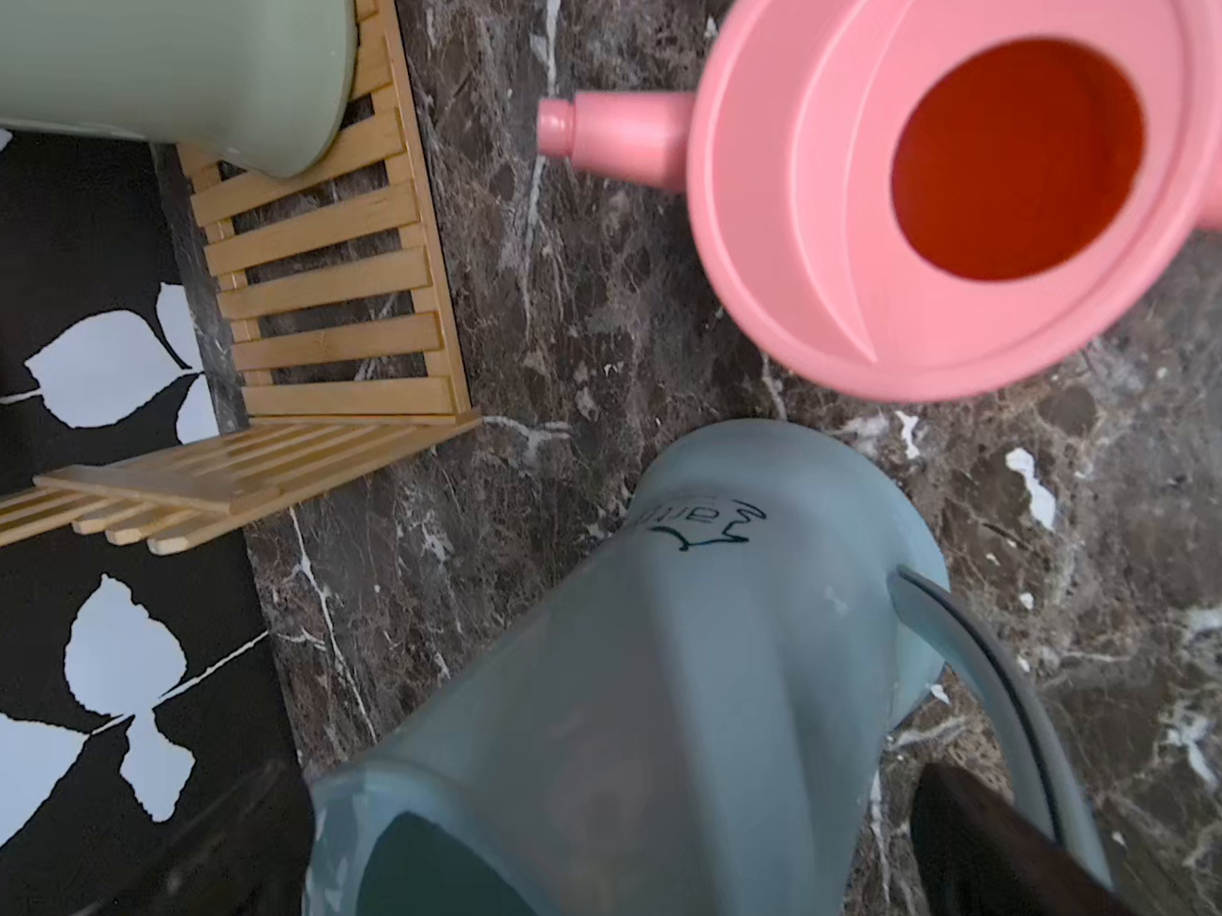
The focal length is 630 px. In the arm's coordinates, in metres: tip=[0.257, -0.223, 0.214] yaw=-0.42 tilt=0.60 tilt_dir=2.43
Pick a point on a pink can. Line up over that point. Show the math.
Pink can: pixel (970, 156)
Where the gripper would land: (866, 450)
Offset right in the picture ~ 0.029 m
Offset up in the picture ~ 0.090 m
Picture right, in the arm's axes = (cos(yaw), sin(yaw)) = (cos(-0.42), sin(-0.42)) = (0.913, -0.408)
Picture up, in the arm's axes = (-sin(yaw), cos(yaw)) = (0.408, 0.913)
Move = offset right * picture right + offset up * picture up = 0.029 * (0.913, -0.408) + 0.090 * (0.408, 0.913) = (0.063, 0.070) m
Target = tip + move = (0.257, -0.223) + (0.063, 0.070) = (0.320, -0.153) m
Length of the move = sqrt(0.063**2 + 0.070**2) = 0.094 m
Lined up before the move (within 0.02 m)? 0.094 >= 0.02, so no
